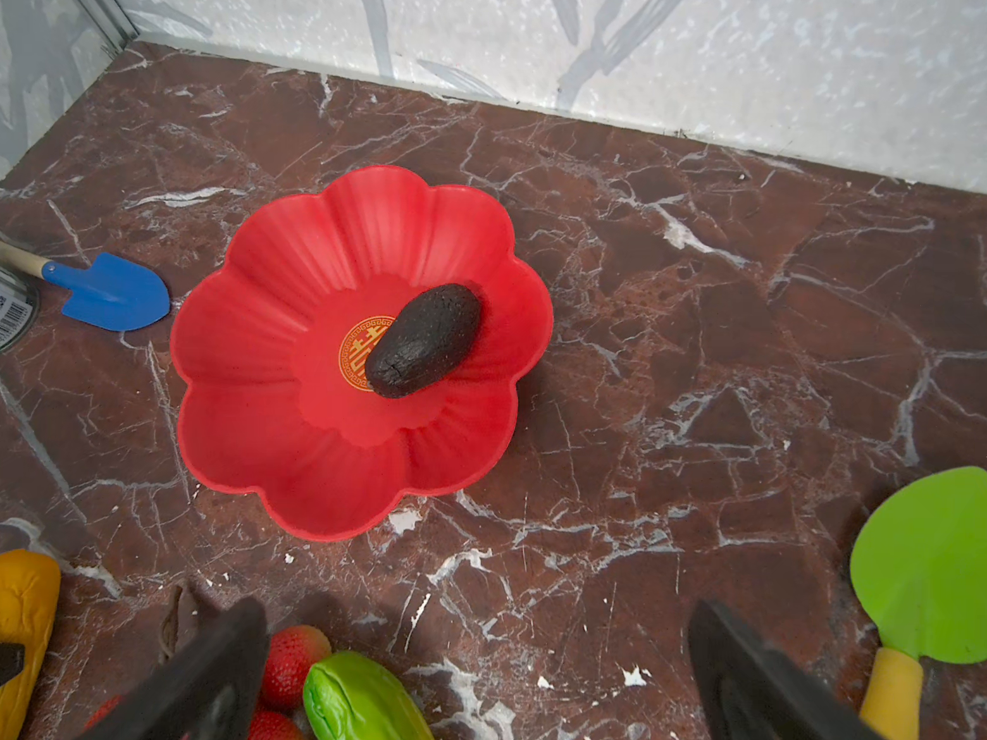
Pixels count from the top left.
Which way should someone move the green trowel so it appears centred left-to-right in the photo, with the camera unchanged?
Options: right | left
left
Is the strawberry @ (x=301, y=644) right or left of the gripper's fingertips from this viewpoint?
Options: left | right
left
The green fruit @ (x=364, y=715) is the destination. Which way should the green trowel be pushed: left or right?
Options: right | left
left
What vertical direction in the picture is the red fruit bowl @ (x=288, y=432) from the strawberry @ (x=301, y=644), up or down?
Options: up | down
up
